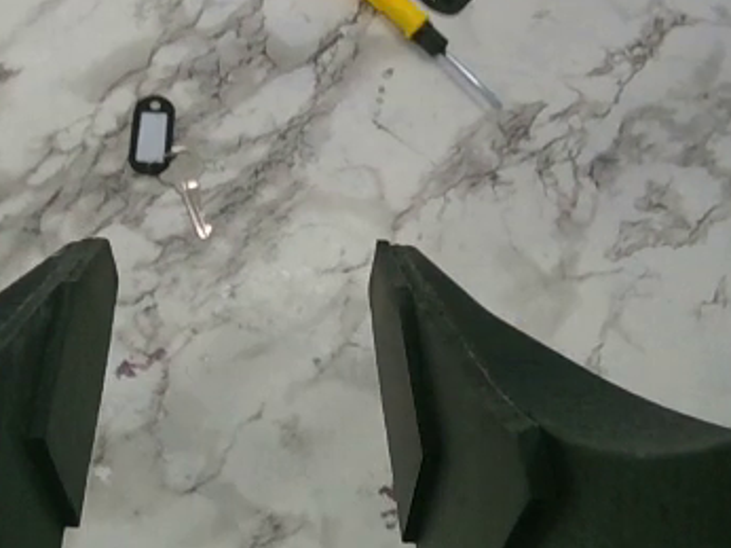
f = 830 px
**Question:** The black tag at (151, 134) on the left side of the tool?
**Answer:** Yes.

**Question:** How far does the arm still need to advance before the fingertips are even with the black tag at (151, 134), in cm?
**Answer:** 21.0cm from the fingertips.

